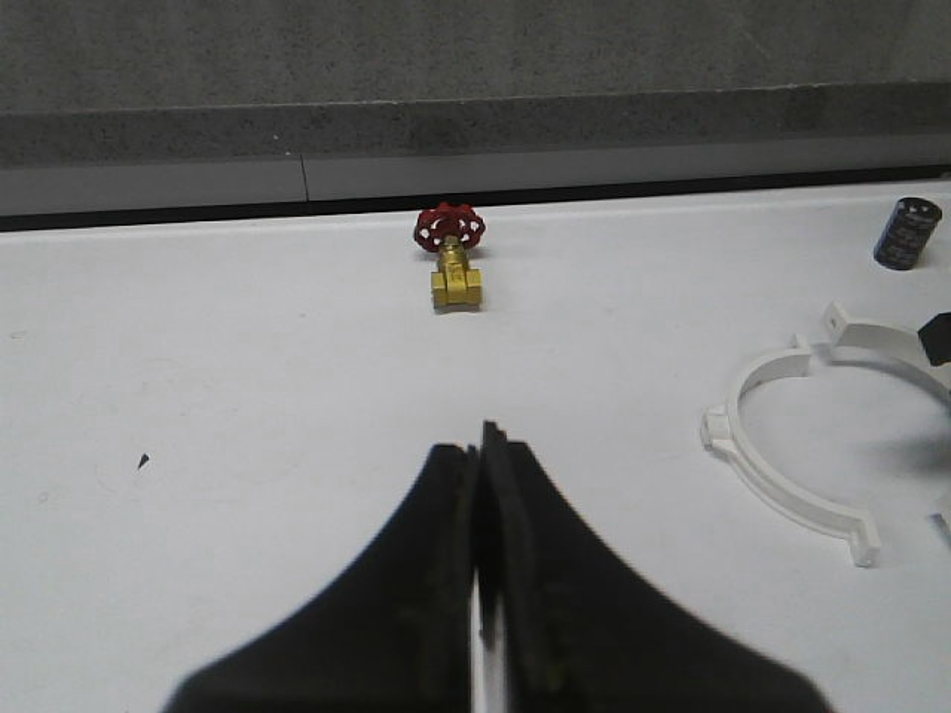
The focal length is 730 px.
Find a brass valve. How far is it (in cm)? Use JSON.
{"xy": [448, 230], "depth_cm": 52.8}
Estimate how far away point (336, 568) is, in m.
0.377
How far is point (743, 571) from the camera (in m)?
0.366
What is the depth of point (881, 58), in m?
0.566
